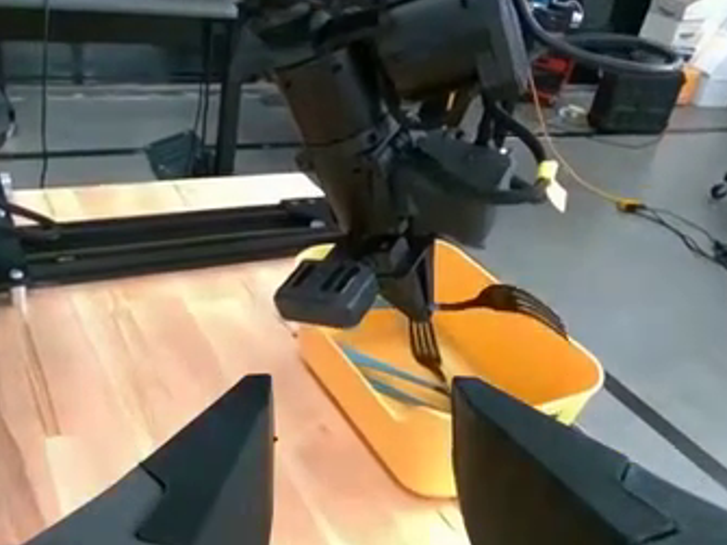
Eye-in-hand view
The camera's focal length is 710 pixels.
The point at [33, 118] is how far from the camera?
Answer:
Approx. 2.99m.
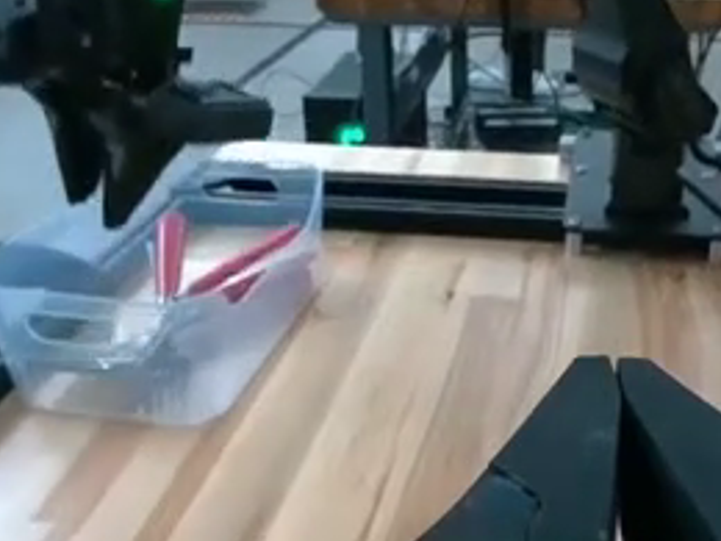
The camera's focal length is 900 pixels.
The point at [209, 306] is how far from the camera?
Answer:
Approx. 0.49m.
